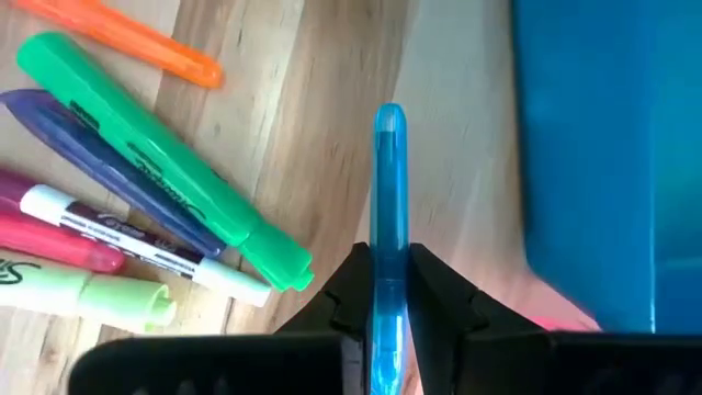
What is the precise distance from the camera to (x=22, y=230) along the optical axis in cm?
12.1

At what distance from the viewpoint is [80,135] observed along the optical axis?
121 millimetres

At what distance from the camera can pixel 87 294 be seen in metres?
0.12

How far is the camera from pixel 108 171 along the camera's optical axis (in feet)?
0.40

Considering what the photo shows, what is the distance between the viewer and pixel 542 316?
0.17 m

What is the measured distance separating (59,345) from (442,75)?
0.609ft

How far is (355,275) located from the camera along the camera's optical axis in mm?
82

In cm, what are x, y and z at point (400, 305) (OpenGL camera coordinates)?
(1.2, -3.0, -9.8)

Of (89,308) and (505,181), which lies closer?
(89,308)

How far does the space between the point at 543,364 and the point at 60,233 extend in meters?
0.15

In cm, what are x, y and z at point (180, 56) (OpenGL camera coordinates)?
(-6.4, 5.0, -12.6)

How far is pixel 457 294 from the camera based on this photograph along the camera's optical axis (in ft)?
0.24

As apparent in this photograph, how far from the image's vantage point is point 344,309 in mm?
66

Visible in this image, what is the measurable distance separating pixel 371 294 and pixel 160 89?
11.5 cm

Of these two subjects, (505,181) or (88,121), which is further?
(505,181)

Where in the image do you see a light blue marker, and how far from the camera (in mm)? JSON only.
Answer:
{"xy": [391, 175], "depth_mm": 103}

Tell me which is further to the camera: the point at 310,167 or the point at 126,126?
the point at 310,167

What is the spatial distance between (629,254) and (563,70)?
0.07m
